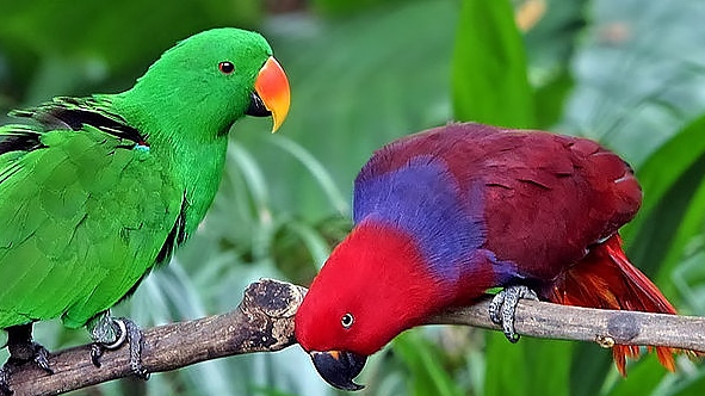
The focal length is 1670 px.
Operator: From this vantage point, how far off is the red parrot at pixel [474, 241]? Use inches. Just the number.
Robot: 37.2
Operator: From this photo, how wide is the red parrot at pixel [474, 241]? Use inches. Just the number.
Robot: 5.0
